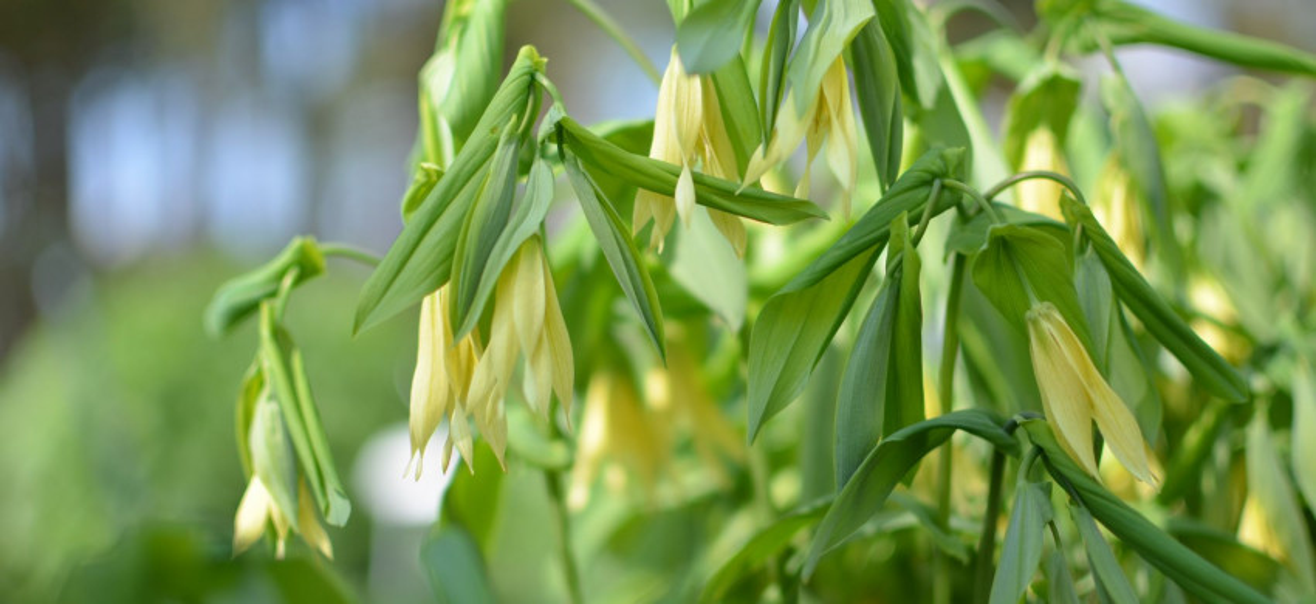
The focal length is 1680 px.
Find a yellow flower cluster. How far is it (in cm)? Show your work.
Position in the image: (491, 366)
Endpoints: (417, 477), (550, 273)
Span in the image = sqrt((550 - 417)^2 + (477 - 273)^2) = 244 px
Real span ≈ 5.1 cm
Depth = focal length * real span / span in the image = 1680 * 5.1 / 244 = 35.1 cm
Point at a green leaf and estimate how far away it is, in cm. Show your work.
Position in the image: (443, 208)
Endpoints: (356, 332), (536, 53)
Span in the image = sqrt((536 - 356)^2 + (332 - 53)^2) = 332 px
Real span ≈ 6.8 cm
Depth = focal length * real span / span in the image = 1680 * 6.8 / 332 = 34.4 cm
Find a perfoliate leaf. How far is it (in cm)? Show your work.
Position in the image: (671, 174)
Endpoints: (562, 137), (822, 217)
Span in the image = sqrt((822 - 562)^2 + (217 - 137)^2) = 272 px
Real span ≈ 5.6 cm
Depth = focal length * real span / span in the image = 1680 * 5.6 / 272 = 34.6 cm
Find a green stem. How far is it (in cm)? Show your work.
Position in the image: (1031, 177)
Endpoints: (988, 189), (1076, 183)
Span in the image = sqrt((1076 - 988)^2 + (189 - 183)^2) = 88 px
Real span ≈ 1.9 cm
Depth = focal length * real span / span in the image = 1680 * 1.9 / 88 = 36.3 cm
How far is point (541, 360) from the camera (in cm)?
34.8
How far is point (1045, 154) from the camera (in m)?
0.501
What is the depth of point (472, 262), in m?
0.332
